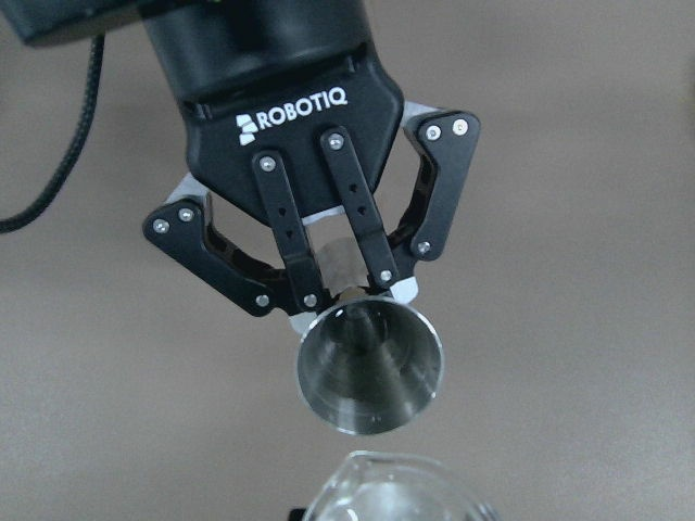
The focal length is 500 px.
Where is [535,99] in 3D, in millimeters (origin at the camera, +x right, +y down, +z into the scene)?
(146, -125, 392)

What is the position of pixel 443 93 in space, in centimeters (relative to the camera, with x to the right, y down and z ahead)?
(7.3, -12.8, 38.9)

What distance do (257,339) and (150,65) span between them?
0.729 ft

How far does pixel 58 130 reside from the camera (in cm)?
37.2

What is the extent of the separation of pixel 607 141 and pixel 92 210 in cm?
39.4

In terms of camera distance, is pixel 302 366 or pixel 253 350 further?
pixel 253 350

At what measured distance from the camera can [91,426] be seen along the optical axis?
35.5cm

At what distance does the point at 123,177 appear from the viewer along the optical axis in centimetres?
37.2

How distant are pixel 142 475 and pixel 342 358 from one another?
249 millimetres

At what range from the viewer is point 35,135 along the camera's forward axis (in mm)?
371

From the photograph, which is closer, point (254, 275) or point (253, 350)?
point (254, 275)

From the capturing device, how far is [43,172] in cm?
36.9

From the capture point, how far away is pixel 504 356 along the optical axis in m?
0.373

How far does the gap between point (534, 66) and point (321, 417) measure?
1.139 feet

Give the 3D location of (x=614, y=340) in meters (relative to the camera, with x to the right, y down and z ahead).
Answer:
(0.200, 0.061, 0.378)

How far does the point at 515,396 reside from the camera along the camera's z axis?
37.1 centimetres

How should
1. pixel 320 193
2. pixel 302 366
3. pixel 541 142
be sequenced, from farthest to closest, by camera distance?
pixel 541 142 > pixel 320 193 > pixel 302 366

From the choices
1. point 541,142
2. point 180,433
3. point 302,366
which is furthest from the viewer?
point 541,142

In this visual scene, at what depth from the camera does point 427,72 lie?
1.280 feet

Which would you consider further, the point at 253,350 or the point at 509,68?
the point at 509,68

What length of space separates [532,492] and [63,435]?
1.110 feet

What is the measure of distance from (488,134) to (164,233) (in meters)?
0.284

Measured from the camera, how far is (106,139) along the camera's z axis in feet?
1.225
